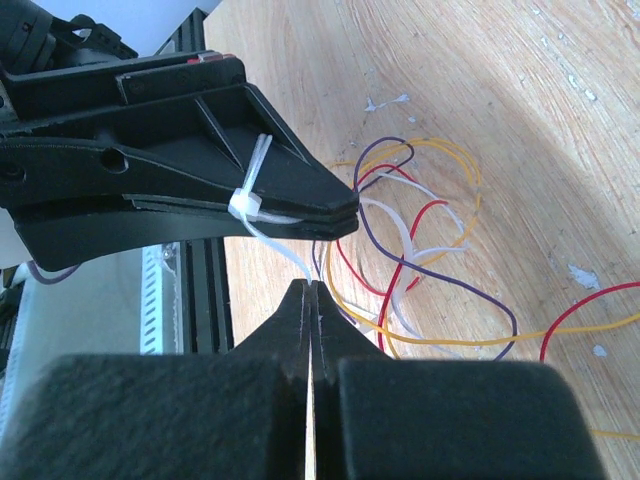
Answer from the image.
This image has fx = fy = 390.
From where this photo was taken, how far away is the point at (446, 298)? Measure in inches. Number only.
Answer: 9.2
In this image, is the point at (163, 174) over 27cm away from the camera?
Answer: No.
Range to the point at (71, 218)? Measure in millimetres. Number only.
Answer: 141
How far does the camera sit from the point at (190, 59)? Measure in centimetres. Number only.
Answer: 16.2
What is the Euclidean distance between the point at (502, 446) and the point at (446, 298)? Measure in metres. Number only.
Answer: 0.214
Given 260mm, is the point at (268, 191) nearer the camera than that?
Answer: Yes.
